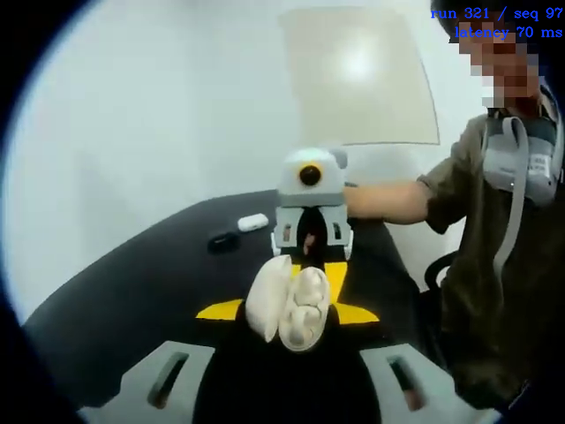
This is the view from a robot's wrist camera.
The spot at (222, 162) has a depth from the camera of 76.0 cm.
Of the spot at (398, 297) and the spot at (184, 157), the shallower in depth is the spot at (398, 297).
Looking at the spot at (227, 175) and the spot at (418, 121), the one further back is the spot at (227, 175).
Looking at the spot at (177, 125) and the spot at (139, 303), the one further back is the spot at (177, 125).
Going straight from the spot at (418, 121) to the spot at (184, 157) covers 99.1 cm.
